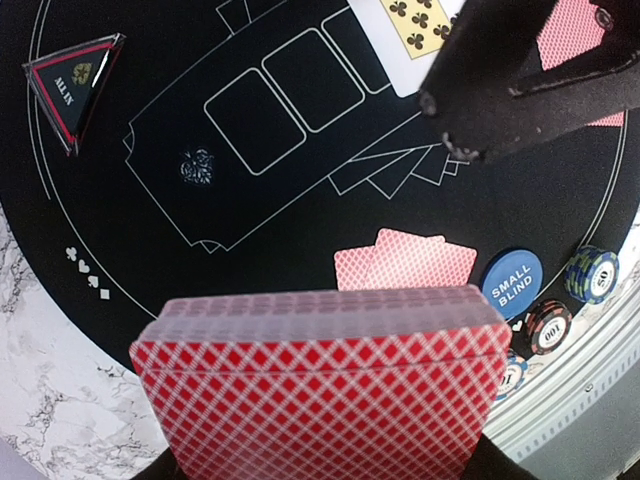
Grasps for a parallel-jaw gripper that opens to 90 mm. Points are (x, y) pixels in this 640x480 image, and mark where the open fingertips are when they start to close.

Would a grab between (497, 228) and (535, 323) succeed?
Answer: No

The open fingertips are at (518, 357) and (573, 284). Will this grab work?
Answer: No

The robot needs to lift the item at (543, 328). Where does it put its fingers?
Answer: [[538, 359], [550, 292]]

